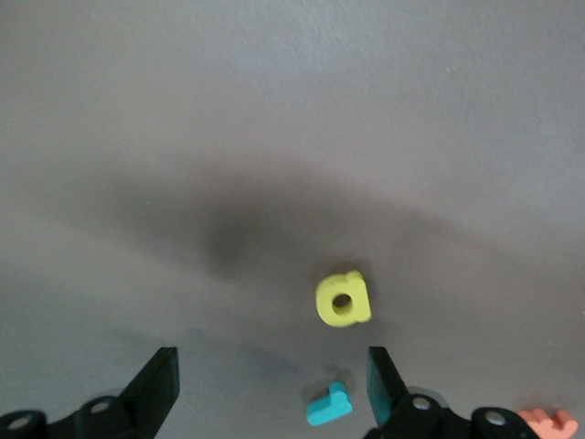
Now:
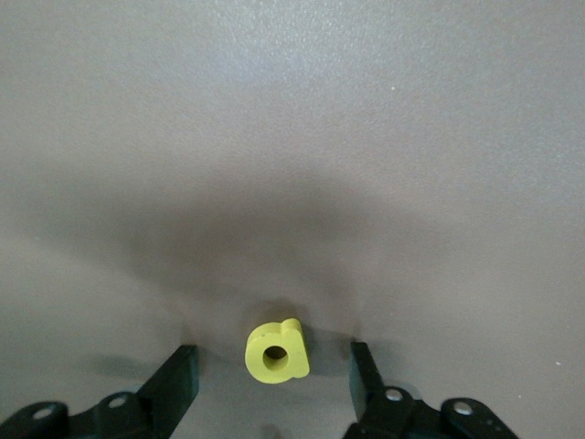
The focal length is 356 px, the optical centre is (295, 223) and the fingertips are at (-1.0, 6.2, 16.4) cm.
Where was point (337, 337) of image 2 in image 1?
[395, 287]
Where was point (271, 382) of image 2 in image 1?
[338, 326]
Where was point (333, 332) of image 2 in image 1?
[390, 283]
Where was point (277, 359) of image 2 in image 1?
[344, 305]
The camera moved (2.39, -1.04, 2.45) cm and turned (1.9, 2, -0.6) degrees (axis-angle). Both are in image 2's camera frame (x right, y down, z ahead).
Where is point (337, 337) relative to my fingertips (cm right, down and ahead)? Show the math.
In image 1: (395, 287)
Lens distortion: small
Without the rotation = (395, 287) rotated by (-1.9, -2, 0.6) degrees = (382, 300)
Parallax in x = 382 − 337 = 45 px
Pixels from centre = 382 − 295 = 87 px
Depth = (focal length × move right − pixels from centre × move ahead) ÷ parallax = (356 × 2.39 − 87 × 2.45) ÷ 45 = (850.84 − 213.15) ÷ 45 = 637.69 ÷ 45 = 14.2 cm
Right of the camera = (x − centre x) × depth ÷ focal length = (337 − 295) × 14.2 ÷ 356 = 1.7 cm
Down from the camera = (y − centre y) × depth ÷ focal length = (337 − 223) × 14.2 ÷ 356 = 4.5 cm
Offset = (right, down, depth) − fingertips = (1.7, 4.5, 14.2) − (-1.0, 6.2, 16.4) = (2.7, -1.7, -2.2) cm
Is that point where the fingertips would close? maybe
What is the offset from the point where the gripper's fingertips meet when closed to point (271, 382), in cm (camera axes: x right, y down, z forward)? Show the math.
In image 1: (338, 326)
Lens distortion: small
Without the rotation = (338, 326) rotated by (-1.9, -2, 0.6) degrees = (325, 339)
Parallax in x = 325 − 271 = 54 px
Pixels from centre = 325 − 295 = 30 px
Depth = (focal length × move right − pixels from centre × move ahead) ÷ parallax = (356 × 2.39 − 30 × 2.45) ÷ 54 = (850.84 − 73.5) ÷ 54 = 777.34 ÷ 54 = 14.4 cm
Right of the camera = (x − centre x) × depth ÷ focal length = (271 − 295) × 14.4 ÷ 356 = -1.0 cm
Down from the camera = (y − centre y) × depth ÷ focal length = (382 − 223) × 14.4 ÷ 356 = 6.4 cm
Offset = (right, down, depth) − fingertips = (-1.0, 6.4, 14.4) − (-1.0, 6.2, 16.4) = (0.0, 0.2, -2.0) cm
Is that point where the fingertips would close? yes
